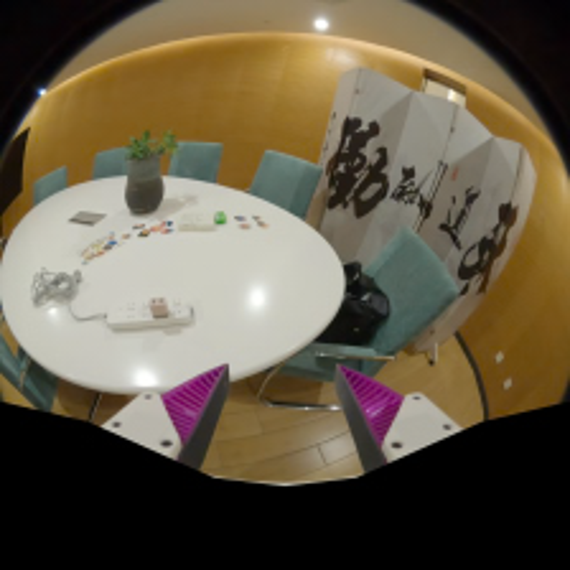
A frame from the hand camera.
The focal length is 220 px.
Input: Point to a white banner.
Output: column 421, row 166
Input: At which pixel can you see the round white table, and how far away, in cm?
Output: column 243, row 319, 55.3 cm
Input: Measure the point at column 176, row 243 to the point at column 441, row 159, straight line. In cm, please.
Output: 149.5 cm.
